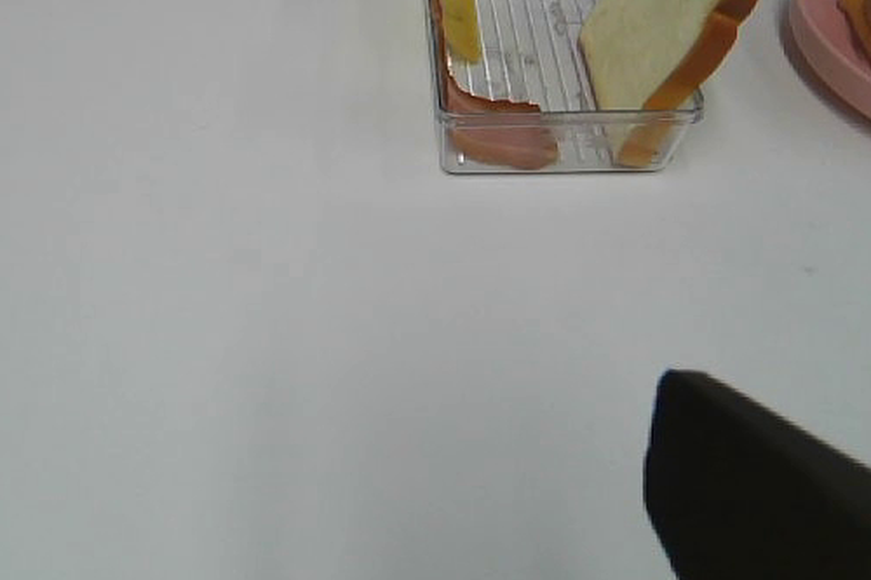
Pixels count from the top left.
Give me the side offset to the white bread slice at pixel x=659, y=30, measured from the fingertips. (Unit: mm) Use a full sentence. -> The arm's lateral step to align the jaws with the white bread slice at pixel x=659, y=30 is 181 mm to the right.
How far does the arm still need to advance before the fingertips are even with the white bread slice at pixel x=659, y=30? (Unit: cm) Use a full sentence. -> For the fingertips to be even with the white bread slice at pixel x=659, y=30, the arm must advance 34.0 cm.
